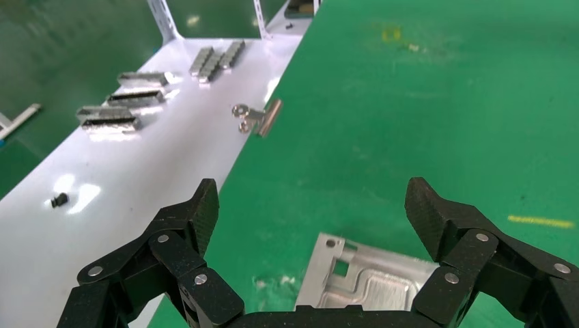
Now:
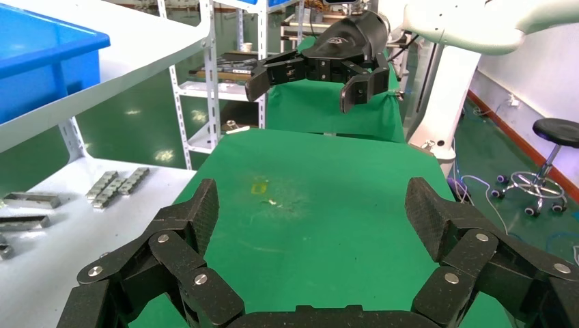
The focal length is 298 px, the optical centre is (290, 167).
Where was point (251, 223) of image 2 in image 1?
[394, 69]
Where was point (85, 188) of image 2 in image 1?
[186, 65]
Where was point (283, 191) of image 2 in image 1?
[424, 35]
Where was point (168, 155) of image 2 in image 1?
hidden
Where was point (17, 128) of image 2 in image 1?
out of view
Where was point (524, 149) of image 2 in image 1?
out of view
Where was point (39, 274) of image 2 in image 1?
[169, 141]
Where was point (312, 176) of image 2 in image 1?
[459, 16]
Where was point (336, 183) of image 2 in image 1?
[496, 20]
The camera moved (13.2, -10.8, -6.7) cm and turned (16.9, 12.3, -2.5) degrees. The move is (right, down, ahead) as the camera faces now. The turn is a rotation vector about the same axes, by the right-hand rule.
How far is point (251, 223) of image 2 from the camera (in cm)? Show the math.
In image 1: (394, 69)
Lens distortion: small
With the camera's turn undone = (394, 69) rotated by (-16.9, -12.3, 2.5) degrees = (325, 166)
Parallax in x = 325 − 251 = 74 px
Pixels from centre = 325 − 290 = 35 px
Depth = (focal length × move right − pixels from centre × move ahead) ÷ parallax = (298 × 13.2 − 35 × (-6.7)) ÷ 74 = (3933.6 − (-234.5)) ÷ 74 = 4168.1 ÷ 74 = 56.3 cm
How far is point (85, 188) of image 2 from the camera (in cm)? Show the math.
In image 1: (186, 65)
Lens distortion: small
With the camera's turn undone = (186, 65) rotated by (-16.9, -12.3, 2.5) degrees = (119, 146)
Parallax in y = 146 − 188 = -42 px
Pixels from centre = 146 − 167 = -21 px
Depth = (focal length × move down − pixels from centre × move ahead) ÷ parallax = (298 × (-10.8) − (-21) × (-6.7)) ÷ (-42) = (-3218.4 − 140.7) ÷ (-42) = -3359.1 ÷ (-42) = 80.0 cm
